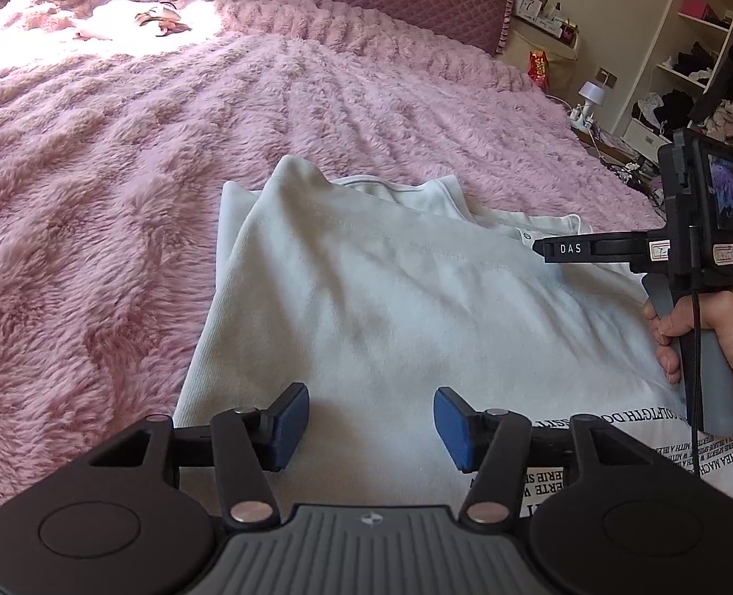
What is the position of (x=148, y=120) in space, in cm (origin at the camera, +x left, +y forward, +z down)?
(21.3, 32.6, -17.3)

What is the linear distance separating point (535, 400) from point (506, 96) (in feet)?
4.123

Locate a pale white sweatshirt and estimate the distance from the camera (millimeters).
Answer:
(396, 306), 200 millimeters

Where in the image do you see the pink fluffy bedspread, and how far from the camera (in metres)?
(98, 182), 0.226 metres

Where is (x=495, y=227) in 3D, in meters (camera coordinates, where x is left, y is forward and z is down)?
(-0.117, 0.348, -0.063)

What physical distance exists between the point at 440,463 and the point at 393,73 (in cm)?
109.3

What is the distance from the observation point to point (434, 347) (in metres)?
0.189

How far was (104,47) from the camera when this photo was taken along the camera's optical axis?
570 millimetres

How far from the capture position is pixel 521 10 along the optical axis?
146.5 cm

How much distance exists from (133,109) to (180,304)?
30.8cm

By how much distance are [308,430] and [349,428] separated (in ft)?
0.052

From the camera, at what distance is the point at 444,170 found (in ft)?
1.321

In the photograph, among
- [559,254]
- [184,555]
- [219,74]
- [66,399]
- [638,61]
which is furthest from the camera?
[638,61]

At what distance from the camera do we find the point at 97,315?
0.511 feet

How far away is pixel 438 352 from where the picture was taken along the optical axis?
188mm

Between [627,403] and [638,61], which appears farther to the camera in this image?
[638,61]

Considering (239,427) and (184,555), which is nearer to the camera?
(184,555)

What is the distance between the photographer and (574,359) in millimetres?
212

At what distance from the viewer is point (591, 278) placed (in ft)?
1.021
